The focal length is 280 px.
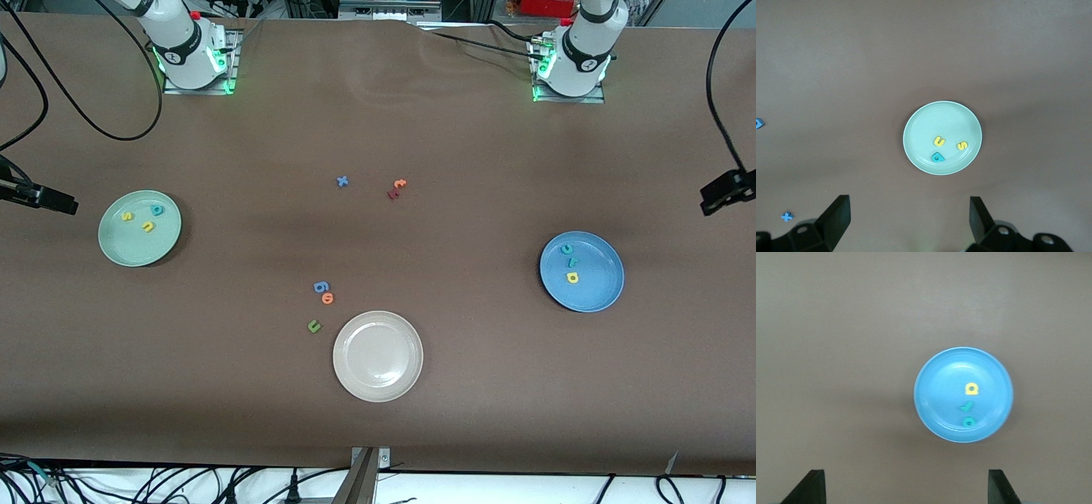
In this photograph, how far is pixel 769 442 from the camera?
633 mm

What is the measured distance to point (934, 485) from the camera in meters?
0.61

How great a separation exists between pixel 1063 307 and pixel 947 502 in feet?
1.58

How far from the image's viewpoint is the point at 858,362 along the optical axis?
597mm

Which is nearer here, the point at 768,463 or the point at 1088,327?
the point at 1088,327

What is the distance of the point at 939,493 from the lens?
24.17 inches

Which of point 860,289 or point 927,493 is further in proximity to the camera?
point 927,493

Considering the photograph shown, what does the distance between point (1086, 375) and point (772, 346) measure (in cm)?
67.2

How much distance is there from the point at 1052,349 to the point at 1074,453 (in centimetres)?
22.7

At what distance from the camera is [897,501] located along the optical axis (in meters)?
0.62

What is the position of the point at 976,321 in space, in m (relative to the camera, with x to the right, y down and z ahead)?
(0.108, -0.117, 0.568)

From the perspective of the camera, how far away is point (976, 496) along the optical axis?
1.996 feet

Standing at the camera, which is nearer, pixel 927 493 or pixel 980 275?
pixel 980 275

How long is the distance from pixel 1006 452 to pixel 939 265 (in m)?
0.42

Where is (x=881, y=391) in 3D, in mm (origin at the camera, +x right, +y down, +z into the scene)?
(-92, 28, 600)

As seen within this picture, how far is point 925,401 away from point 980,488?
0.23m

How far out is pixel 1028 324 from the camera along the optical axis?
1.840 ft

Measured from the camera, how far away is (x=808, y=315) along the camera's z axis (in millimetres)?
594

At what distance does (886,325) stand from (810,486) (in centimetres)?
48.0

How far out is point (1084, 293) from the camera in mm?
545

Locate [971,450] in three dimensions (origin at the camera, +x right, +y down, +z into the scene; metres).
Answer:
(0.103, 0.156, 0.598)
